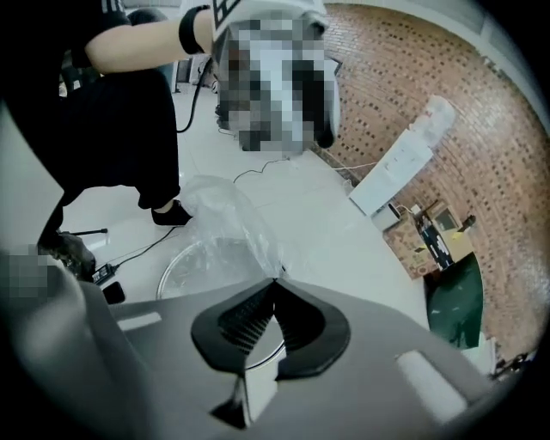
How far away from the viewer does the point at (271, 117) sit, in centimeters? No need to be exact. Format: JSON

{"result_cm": 9}

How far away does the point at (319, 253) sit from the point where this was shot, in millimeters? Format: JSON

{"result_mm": 689}

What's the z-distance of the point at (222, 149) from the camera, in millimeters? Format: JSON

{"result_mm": 978}

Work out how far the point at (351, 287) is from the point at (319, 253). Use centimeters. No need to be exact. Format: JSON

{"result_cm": 28}

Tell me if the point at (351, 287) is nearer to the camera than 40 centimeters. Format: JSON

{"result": false}

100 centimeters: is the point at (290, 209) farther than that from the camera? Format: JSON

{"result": false}

